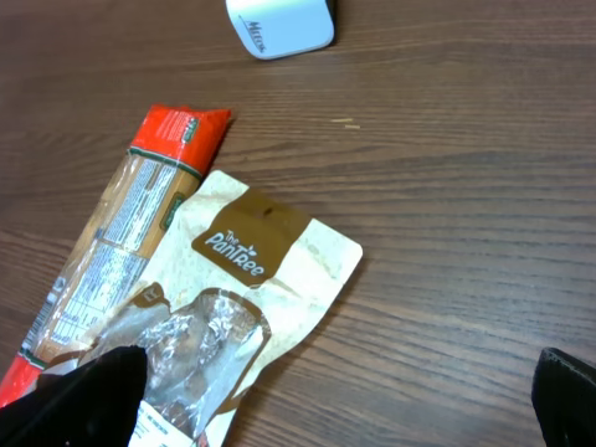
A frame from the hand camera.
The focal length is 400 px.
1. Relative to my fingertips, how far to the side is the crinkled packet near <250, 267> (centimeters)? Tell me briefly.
From here, 6.1 centimeters left.
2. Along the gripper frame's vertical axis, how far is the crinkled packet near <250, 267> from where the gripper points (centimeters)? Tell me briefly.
Shift 7.3 centimeters down.
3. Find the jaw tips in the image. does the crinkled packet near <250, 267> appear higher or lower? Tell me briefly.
In the image, the crinkled packet near <250, 267> appears higher than the jaw tips.
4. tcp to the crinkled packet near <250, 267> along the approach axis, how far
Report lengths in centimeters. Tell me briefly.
The crinkled packet near <250, 267>: 16.8 centimeters.
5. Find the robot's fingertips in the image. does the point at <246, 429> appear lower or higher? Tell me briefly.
In the image, the point at <246, 429> appears lower than the robot's fingertips.
